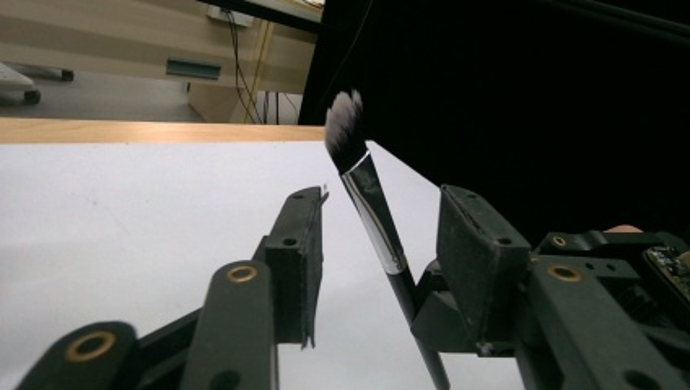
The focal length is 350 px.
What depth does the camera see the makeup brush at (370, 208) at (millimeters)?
The depth is 86 mm.
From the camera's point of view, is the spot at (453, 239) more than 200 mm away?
no
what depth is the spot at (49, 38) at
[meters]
Maybe 1.096 m.
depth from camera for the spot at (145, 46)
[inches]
50.3 in.
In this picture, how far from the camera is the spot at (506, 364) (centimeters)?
Around 28.2 cm.
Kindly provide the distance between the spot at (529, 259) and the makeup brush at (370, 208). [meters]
It comes to 0.036 m.
